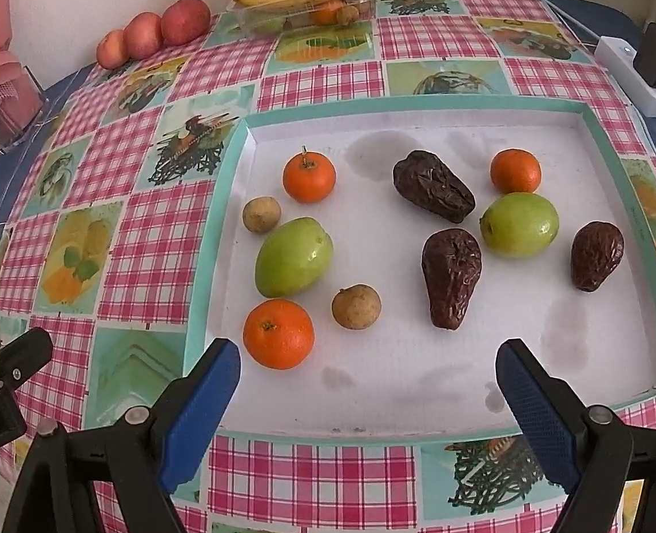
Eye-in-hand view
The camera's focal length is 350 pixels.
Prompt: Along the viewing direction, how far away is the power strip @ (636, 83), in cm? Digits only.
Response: 22.1

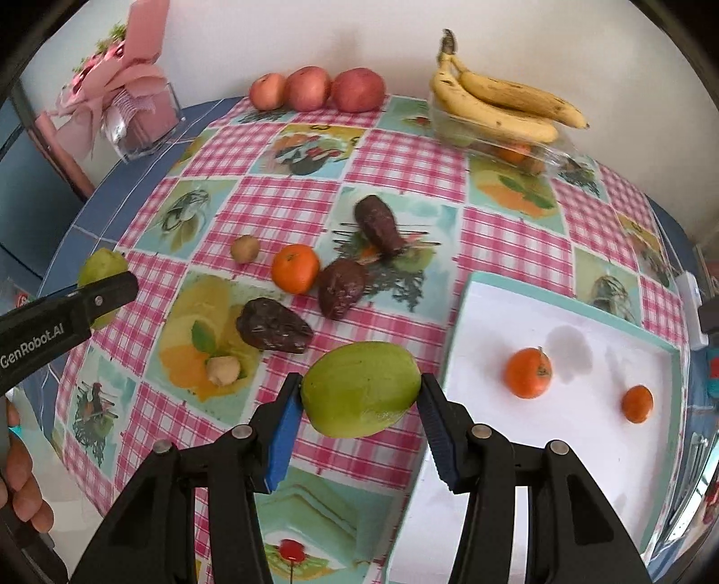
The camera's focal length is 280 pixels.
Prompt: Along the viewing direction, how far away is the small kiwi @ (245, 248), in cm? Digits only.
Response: 21.5

